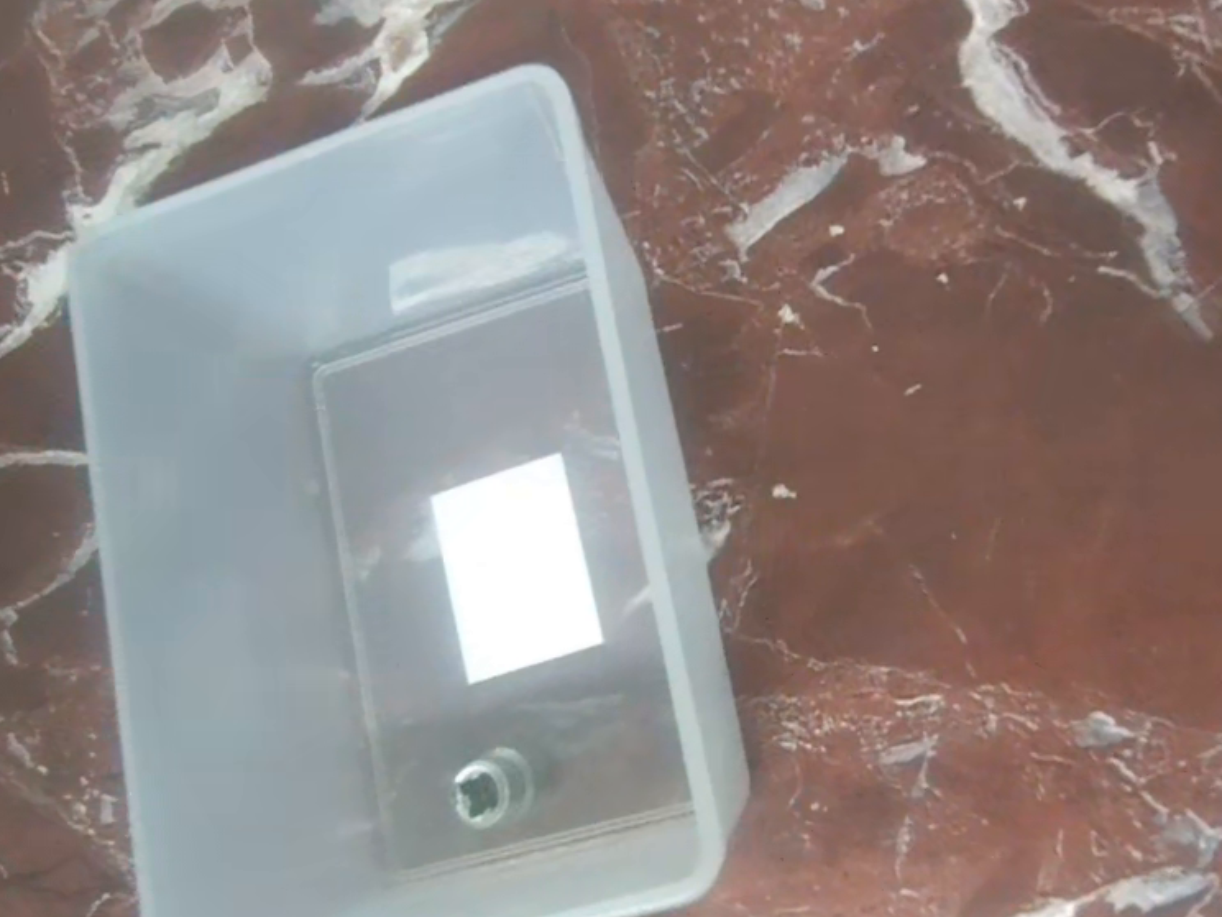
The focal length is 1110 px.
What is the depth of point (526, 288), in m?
0.278
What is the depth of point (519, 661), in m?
0.269
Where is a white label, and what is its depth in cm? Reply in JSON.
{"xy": [513, 538], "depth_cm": 27.4}
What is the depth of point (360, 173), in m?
0.224
